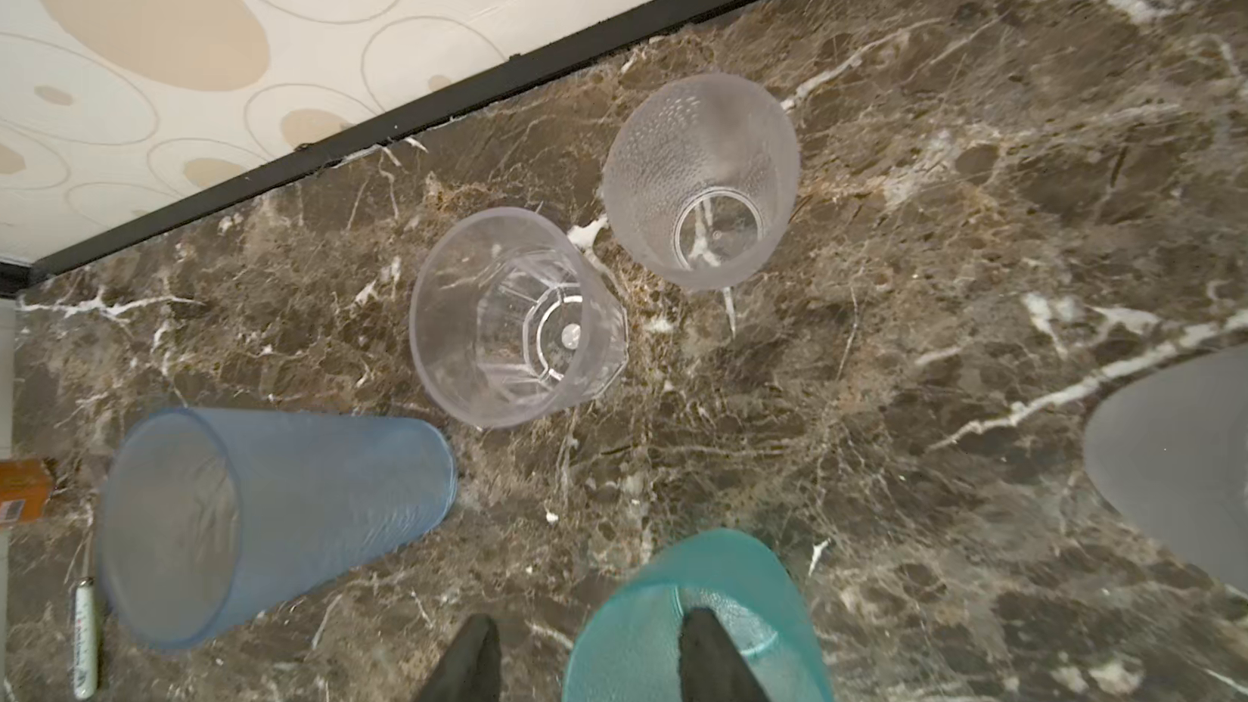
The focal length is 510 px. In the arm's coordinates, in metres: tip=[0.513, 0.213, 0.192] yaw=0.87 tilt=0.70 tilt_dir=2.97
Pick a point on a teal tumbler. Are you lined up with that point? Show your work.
Teal tumbler: at (719, 571)
Spot straight below the gripper: (720, 498)
Gap right in the picture ≈ 0.014 m
Gap up in the picture ≈ -0.005 m
Picture right, in the arm's axes = (cos(yaw), sin(yaw)) = (cos(0.87), sin(0.87)) = (0.645, 0.764)
Picture up, in the arm's axes = (-sin(yaw), cos(yaw)) = (-0.764, 0.645)
Move = gap right * picture right + gap up * picture up = 0.014 * (0.645, 0.764) + (-0.005) * (-0.764, 0.645) = (0.013, 0.007) m
Target = tip + move = (0.513, 0.213) + (0.013, 0.007) = (0.526, 0.220) m
Distance to move = sqrt(0.013^2 + 0.007^2) = 0.015 m
Lined up (within 0.02 m)? 0.015 < 0.02, so yes
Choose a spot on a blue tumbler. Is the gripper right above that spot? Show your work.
Blue tumbler: at (250, 501)
Spot straight below the gripper: (720, 498)
Gap right in the picture ≈ -0.144 m
Gap up in the picture ≈ 0.011 m
Picture right, in the arm's axes = (cos(yaw), sin(yaw)) = (cos(0.87), sin(0.87)) = (0.645, 0.764)
Picture up, in the arm's axes = (-sin(yaw), cos(yaw)) = (-0.764, 0.645)
Move = gap right * picture right + gap up * picture up = -0.144 * (0.645, 0.764) + 0.011 * (-0.764, 0.645) = (-0.101, -0.103) m
Target = tip + move = (0.513, 0.213) + (-0.101, -0.103) = (0.412, 0.110) m
Distance to move = sqrt((-0.101)^2 + (-0.103)^2) = 0.144 m
Lined up (within 0.02 m)? 0.144 >= 0.02, so no
